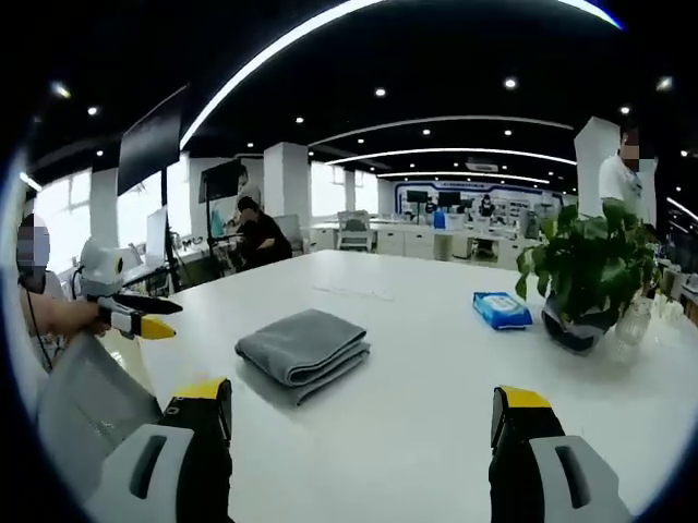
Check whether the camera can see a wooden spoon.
No.

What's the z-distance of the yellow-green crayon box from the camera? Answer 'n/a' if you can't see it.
n/a

